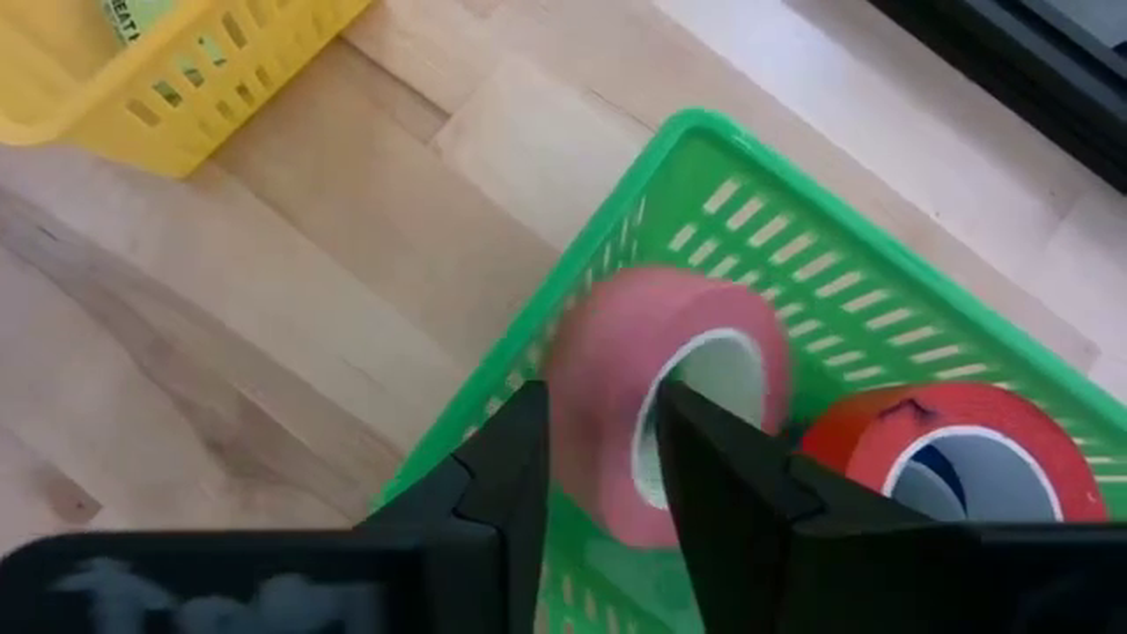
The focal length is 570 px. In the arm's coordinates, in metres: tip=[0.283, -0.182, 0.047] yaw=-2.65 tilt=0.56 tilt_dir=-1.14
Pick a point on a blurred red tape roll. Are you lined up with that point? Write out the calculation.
Blurred red tape roll: pixel (608, 379)
Going straight down, the gripper lands at: (613, 414)
Error right in the picture ≈ -0.002 m
Error up in the picture ≈ 0.007 m
Picture right, in the arm's axes = (cos(yaw), sin(yaw)) = (cos(-2.65), sin(-2.65)) = (-0.882, -0.472)
Picture up, in the arm's axes = (-sin(yaw), cos(yaw)) = (0.472, -0.882)
Move = error right × picture right + error up × picture up = -0.002 × (-0.882, -0.472) + 0.007 × (0.472, -0.882) = (0.005, -0.005) m
Goal = tip + move = (0.283, -0.182) + (0.005, -0.005) = (0.288, -0.187) m
Distance to move = √(0.005² + (-0.005)²) = 0.007 m
Lined up (within 0.02 m)? 0.007 < 0.02, so yes
